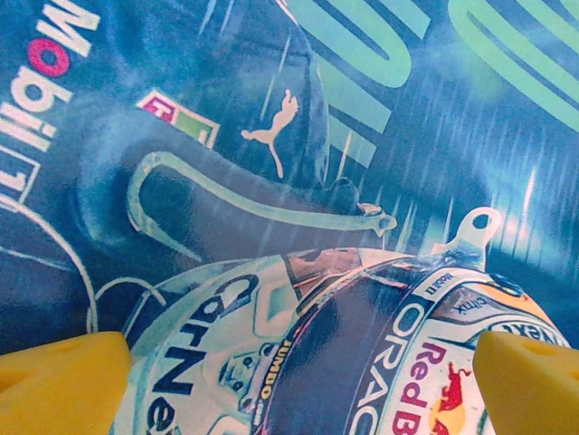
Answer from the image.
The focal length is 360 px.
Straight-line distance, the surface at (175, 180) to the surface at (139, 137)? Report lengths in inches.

They're about 0.6 in apart.

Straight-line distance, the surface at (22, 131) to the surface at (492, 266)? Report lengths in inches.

They're about 6.7 in apart.

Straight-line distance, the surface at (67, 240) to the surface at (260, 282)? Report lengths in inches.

They're about 2.1 in apart.

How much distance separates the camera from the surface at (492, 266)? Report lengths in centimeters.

15.0 cm.

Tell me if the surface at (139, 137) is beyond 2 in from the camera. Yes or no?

Yes

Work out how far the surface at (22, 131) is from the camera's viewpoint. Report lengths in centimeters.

Roughly 8.5 cm.

